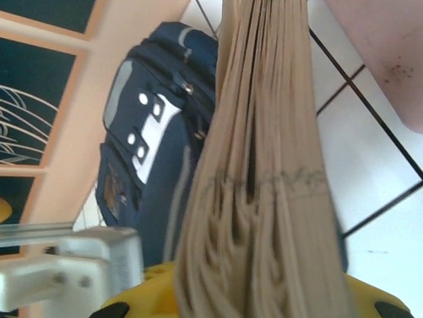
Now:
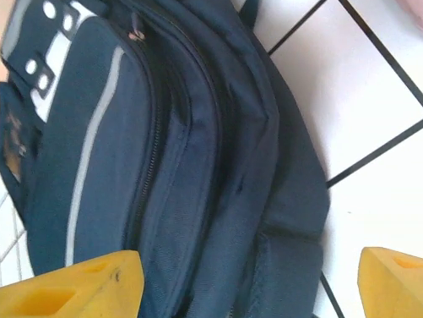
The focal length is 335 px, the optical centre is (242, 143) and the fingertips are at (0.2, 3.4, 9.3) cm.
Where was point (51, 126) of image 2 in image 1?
[149, 188]
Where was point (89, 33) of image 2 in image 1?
[177, 125]
